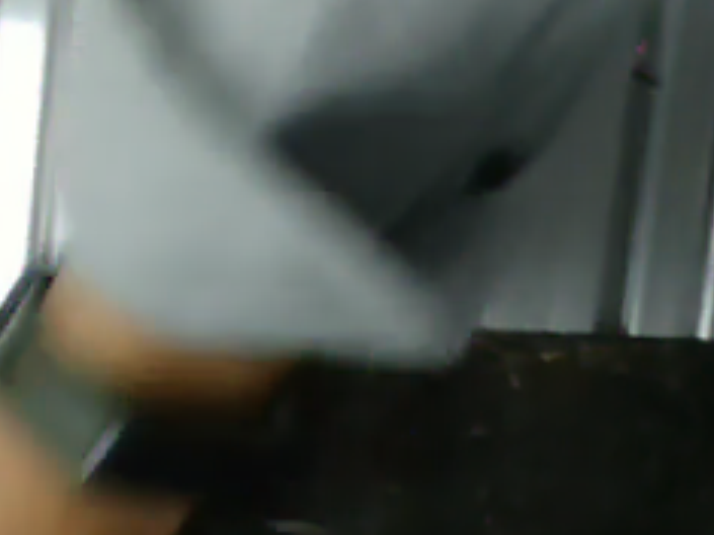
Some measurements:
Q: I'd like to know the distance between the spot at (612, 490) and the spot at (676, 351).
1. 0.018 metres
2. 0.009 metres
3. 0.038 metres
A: 3
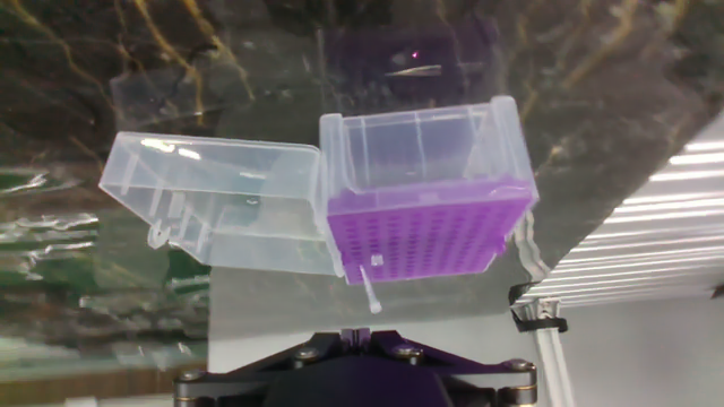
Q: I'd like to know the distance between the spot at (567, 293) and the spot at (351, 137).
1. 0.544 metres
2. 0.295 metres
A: 1
